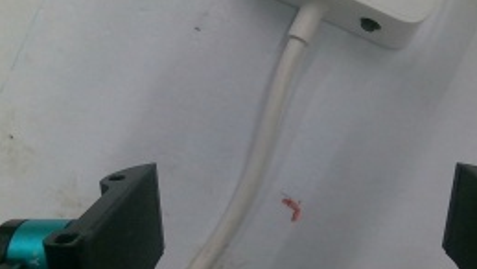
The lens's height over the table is 182 mm.
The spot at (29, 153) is 0 mm above the table.
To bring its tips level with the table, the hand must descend 68 mm.
